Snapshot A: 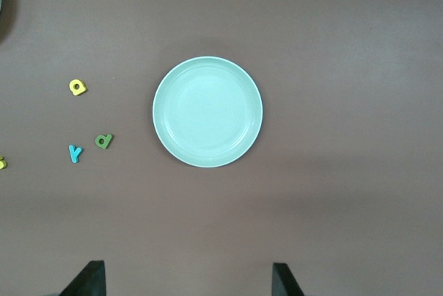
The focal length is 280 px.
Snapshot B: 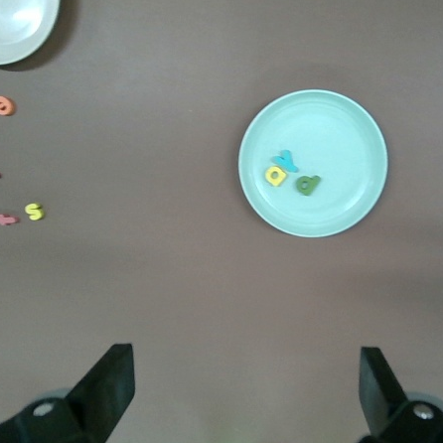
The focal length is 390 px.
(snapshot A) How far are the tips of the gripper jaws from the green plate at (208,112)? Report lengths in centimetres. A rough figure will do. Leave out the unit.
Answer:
40
